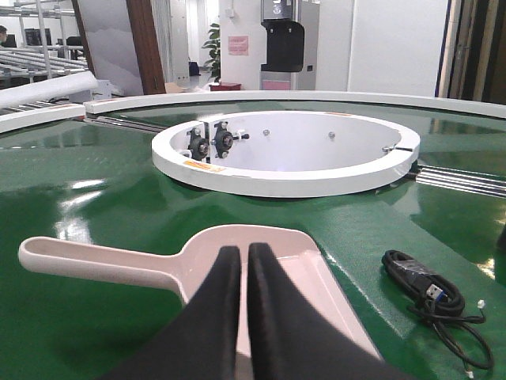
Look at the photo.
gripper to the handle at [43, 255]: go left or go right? left
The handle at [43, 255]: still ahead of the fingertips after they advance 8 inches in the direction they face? No
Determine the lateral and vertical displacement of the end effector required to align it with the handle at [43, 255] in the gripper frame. Left by 5.9 inches, down by 3.9 inches
